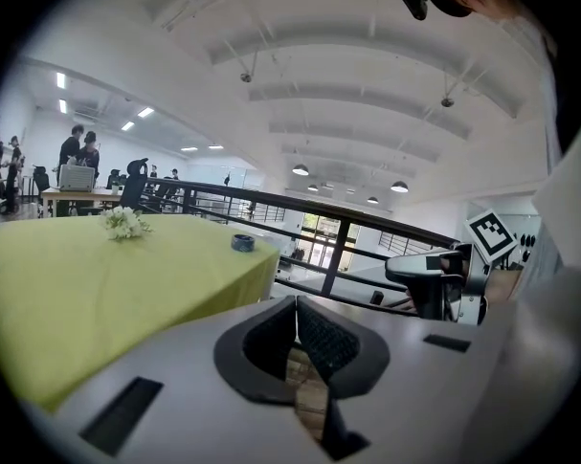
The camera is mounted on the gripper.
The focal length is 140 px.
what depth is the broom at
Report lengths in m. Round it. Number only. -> Not in this picture.
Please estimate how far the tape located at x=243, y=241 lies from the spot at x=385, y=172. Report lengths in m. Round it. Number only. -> 6.2
